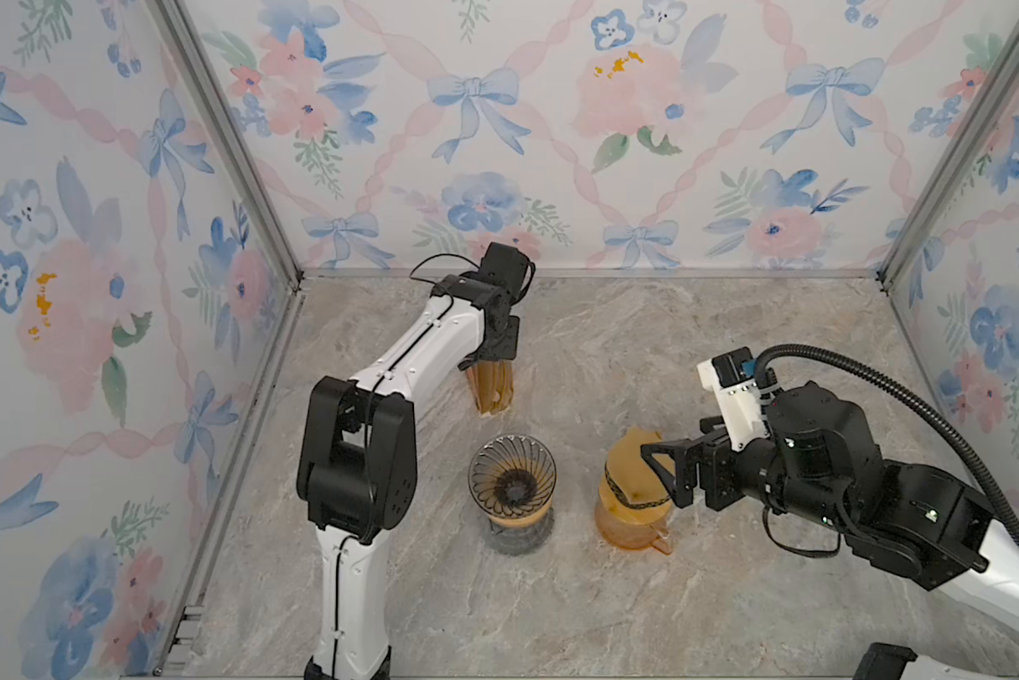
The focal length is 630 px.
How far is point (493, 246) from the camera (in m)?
0.811
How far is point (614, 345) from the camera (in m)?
1.138
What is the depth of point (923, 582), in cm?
48.5
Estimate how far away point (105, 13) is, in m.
0.771
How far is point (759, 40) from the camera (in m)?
0.941
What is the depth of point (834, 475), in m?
0.500
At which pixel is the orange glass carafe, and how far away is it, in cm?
(637, 536), 90.0 cm
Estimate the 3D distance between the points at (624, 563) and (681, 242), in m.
0.639
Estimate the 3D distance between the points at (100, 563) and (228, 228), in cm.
55.7
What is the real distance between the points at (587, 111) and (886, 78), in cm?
46.8
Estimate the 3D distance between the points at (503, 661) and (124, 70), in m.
0.902
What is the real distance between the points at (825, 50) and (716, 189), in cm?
27.8
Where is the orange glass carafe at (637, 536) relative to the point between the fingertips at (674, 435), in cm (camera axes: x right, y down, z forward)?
-1.3, 17.7, 20.9
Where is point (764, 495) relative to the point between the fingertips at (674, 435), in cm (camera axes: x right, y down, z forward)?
6.0, 3.7, -12.0
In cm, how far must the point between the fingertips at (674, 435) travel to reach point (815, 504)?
18.9
